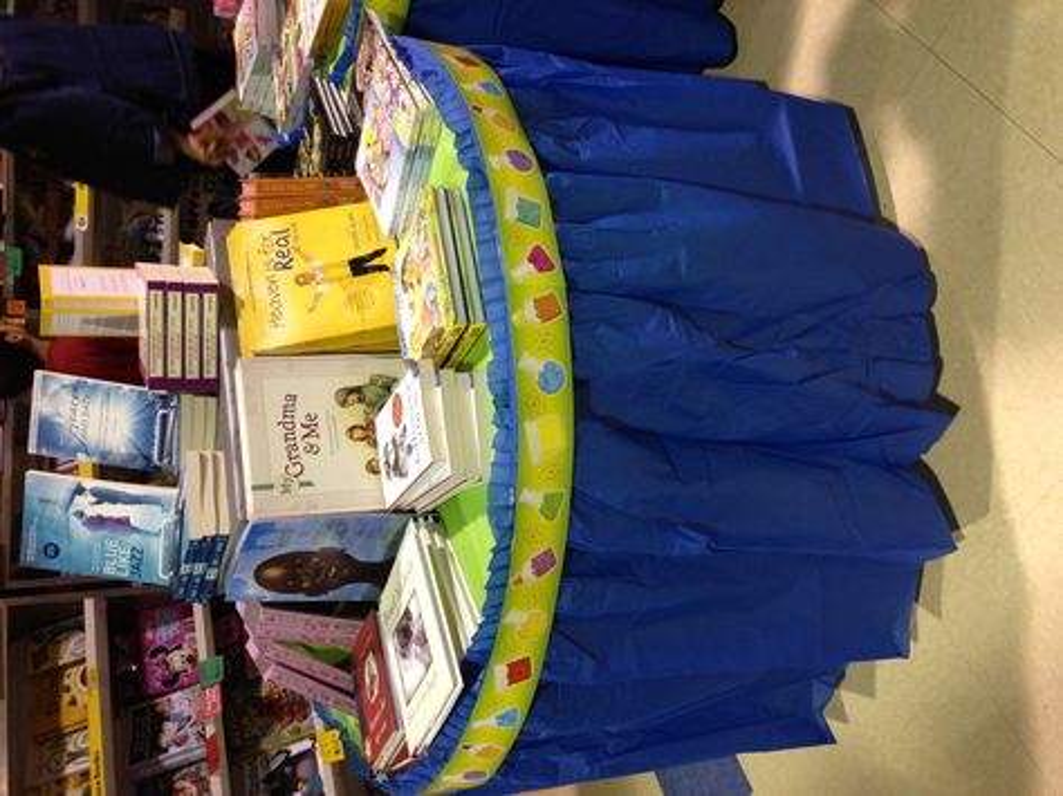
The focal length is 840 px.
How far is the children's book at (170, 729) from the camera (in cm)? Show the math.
Opposite edges: (197, 686), (133, 770)
True span ≈ 31.8 cm
Apparent span = √((197 − 133)² + (770 − 686)²) = 106 px
Depth = focal length × true span ÷ apparent span = 840 × 31.8 ÷ 106 = 252.0 cm
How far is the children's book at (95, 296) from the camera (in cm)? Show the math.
Opposite edges: (39, 301), (139, 301)
True span ≈ 22.4 cm
Apparent span = 139 − 39 = 100 px
Depth = focal length × true span ÷ apparent span = 840 × 22.4 ÷ 100 = 188.2 cm
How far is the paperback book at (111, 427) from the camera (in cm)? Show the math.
Opposite edges: (29, 413), (176, 433)
True span ≈ 33.3 cm
Apparent span = √((176 − 29)² + (433 − 413)²) = 148 px
Depth = focal length × true span ÷ apparent span = 840 × 33.3 ÷ 148 = 189.0 cm
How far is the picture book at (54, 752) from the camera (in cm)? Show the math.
Opposite edges: (28, 764), (89, 748)
True span ≈ 18.2 cm
Apparent span = √((89 − 28)² + (764 − 748)²) = 63 px
Depth = focal length × true span ÷ apparent span = 840 × 18.2 ÷ 63 = 242.7 cm
